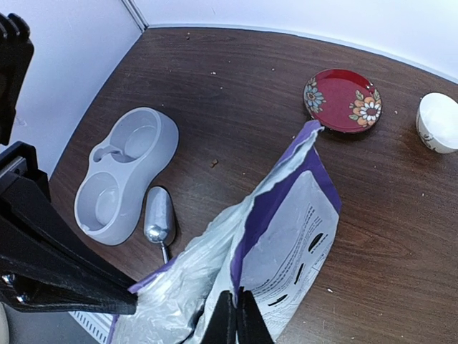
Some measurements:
**Suppose you drive the end effector forward by 0.9 meters. Would you still come up short of the red flowered plate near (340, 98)?**
nope

**The gripper needs to line up with the red flowered plate; what side-to-side move does that take? Reply in plain English.**
Looks like 0.211 meters right.

